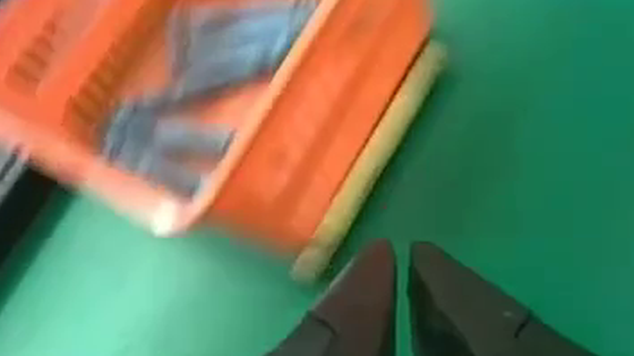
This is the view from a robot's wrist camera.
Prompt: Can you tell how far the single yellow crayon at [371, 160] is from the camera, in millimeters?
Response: 168 mm

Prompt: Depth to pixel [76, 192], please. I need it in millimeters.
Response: 243 mm

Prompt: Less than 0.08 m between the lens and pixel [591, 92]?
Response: no

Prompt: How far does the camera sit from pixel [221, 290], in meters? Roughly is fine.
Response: 0.18 m

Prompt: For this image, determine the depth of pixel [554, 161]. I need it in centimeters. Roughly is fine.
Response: 15 cm

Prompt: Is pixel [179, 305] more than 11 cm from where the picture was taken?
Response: yes

